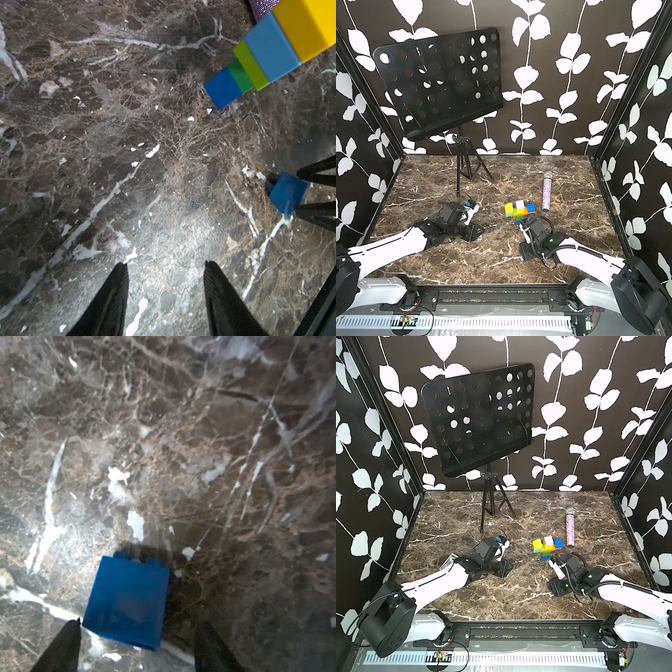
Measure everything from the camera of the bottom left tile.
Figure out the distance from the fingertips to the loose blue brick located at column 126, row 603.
About 12 mm.

